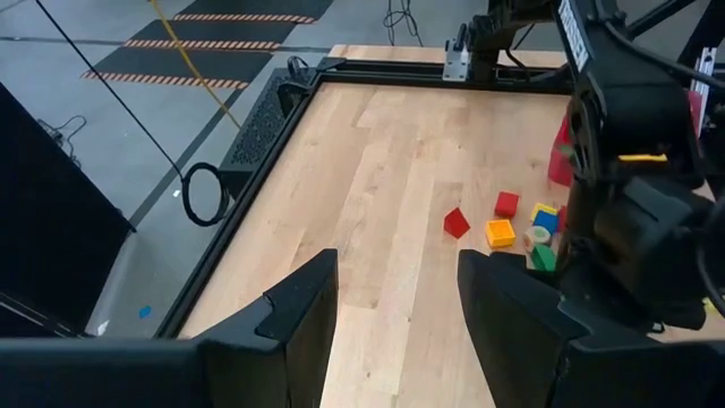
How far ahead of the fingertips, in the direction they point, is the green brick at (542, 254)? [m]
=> Approx. 0.341 m.
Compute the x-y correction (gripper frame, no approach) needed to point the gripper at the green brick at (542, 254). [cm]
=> 22.4 cm to the right, then 16.9 cm down.
